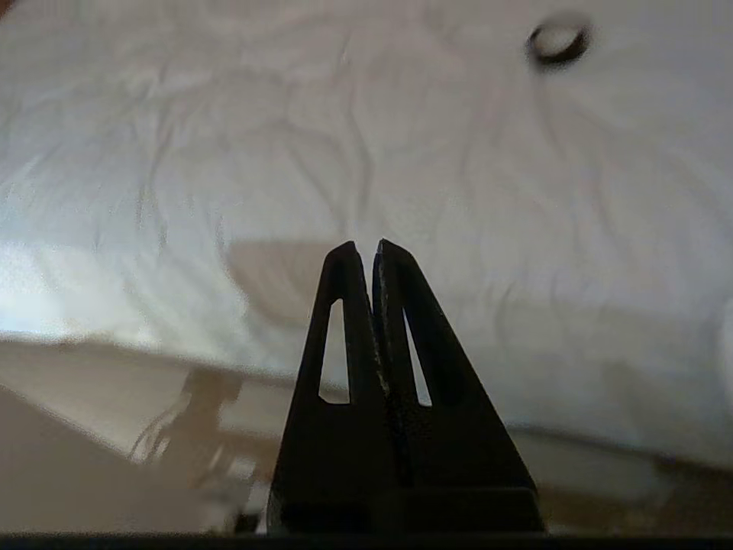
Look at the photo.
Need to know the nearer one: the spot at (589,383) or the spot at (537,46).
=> the spot at (589,383)
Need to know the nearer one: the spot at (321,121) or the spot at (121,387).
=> the spot at (321,121)
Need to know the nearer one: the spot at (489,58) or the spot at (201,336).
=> the spot at (489,58)
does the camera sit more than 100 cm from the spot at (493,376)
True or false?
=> false
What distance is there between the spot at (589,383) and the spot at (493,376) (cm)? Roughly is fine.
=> about 8 cm
